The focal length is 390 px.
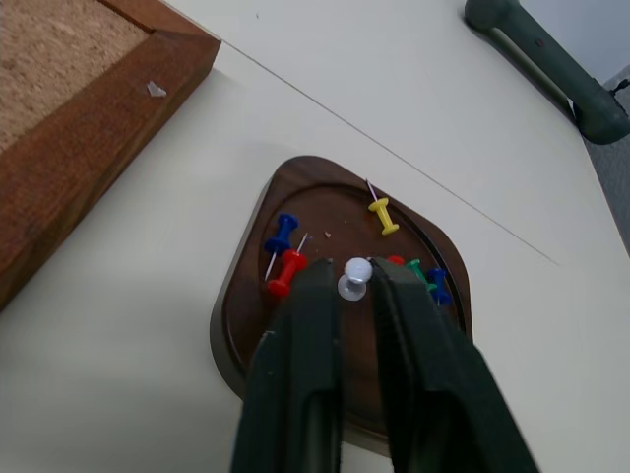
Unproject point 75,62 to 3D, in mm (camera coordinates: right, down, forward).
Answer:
(-70, -52, 114)

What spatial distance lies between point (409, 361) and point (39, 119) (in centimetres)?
10.6

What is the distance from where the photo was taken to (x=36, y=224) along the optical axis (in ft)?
0.277

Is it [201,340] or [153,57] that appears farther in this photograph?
[153,57]

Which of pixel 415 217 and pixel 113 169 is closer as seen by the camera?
pixel 113 169

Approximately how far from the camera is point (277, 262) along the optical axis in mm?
121

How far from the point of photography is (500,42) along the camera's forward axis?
1.355 ft

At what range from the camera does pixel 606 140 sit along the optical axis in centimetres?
41.6

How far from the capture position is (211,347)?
0.106 metres

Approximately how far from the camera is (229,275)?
0.390 ft

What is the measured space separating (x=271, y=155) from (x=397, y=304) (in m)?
0.100

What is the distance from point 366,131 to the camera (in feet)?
0.663

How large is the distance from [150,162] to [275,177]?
0.133ft

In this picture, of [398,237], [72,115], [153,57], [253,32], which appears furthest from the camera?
[253,32]

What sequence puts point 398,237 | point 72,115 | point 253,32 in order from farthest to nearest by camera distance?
1. point 253,32
2. point 398,237
3. point 72,115

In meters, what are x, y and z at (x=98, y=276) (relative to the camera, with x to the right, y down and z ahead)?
(-0.053, 0.010, 0.096)

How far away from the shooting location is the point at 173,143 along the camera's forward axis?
12.8 centimetres

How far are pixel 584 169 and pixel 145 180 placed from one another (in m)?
0.415

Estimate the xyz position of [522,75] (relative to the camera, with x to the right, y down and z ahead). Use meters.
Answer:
(0.233, -0.177, 0.422)

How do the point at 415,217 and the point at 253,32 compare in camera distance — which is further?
the point at 253,32

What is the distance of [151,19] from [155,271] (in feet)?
0.310

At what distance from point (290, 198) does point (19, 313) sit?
0.273 ft

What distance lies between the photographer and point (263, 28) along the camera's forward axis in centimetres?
19.6
